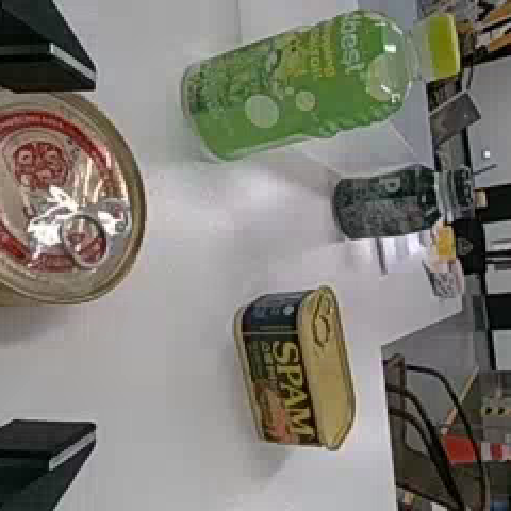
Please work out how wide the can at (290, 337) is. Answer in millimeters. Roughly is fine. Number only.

70

